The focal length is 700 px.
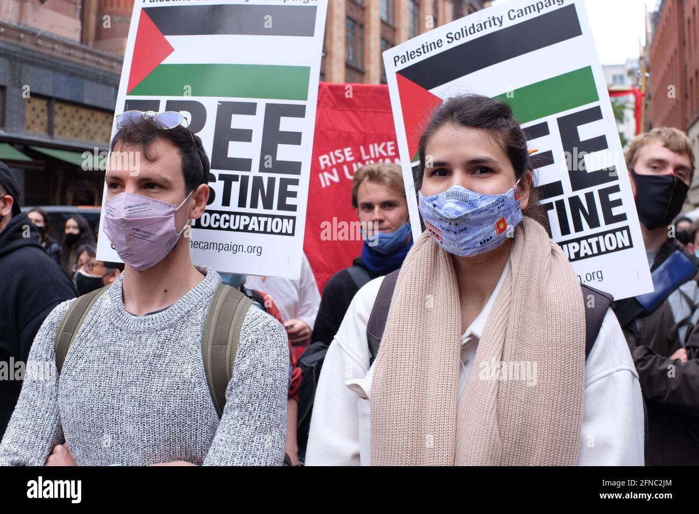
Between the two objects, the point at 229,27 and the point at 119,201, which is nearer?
the point at 119,201

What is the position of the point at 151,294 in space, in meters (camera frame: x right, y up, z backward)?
(-0.63, -0.12, -2.25)

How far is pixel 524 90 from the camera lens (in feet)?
9.31

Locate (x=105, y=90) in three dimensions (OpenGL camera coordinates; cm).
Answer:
(-576, 392, -1659)

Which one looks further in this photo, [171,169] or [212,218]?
[212,218]

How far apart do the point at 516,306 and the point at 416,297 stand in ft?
0.93

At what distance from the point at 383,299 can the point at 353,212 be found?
3305 millimetres

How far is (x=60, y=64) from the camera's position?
49.3ft

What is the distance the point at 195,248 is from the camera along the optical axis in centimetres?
285

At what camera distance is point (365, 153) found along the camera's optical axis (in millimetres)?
5574

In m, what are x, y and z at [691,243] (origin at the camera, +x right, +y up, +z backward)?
(4.28, 0.16, -8.81)

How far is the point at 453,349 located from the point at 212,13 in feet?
6.14

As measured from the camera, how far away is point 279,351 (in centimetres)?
208

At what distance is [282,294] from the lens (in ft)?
14.1

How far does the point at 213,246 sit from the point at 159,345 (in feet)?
2.73

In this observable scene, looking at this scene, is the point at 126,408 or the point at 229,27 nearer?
the point at 126,408

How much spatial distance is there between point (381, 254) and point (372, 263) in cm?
7

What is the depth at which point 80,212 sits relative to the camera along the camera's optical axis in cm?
1152

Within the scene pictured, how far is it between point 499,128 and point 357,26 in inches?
1143

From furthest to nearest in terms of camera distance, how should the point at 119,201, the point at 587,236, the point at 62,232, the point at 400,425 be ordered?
the point at 62,232 > the point at 587,236 > the point at 119,201 > the point at 400,425

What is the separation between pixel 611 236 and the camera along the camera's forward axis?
269 centimetres

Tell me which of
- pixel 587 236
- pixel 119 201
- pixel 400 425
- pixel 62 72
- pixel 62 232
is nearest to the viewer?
pixel 400 425

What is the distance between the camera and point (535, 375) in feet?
6.15
